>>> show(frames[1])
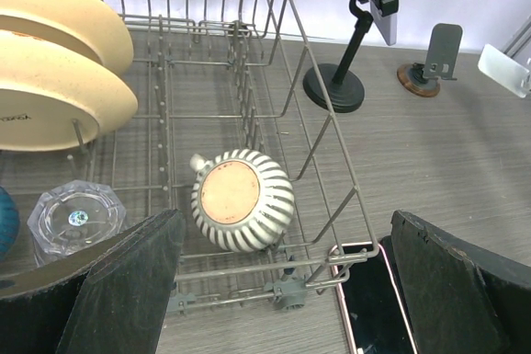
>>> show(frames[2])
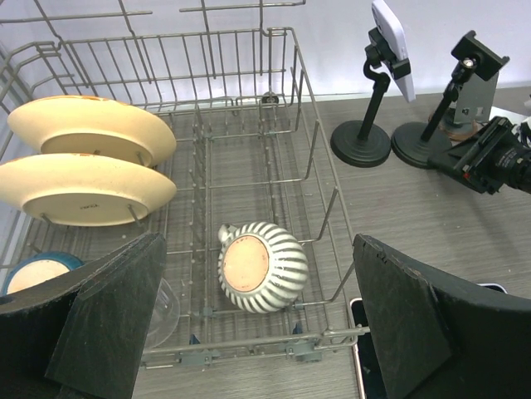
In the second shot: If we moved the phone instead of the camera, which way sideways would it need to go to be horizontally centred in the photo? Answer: left
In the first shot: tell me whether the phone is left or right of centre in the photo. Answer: right
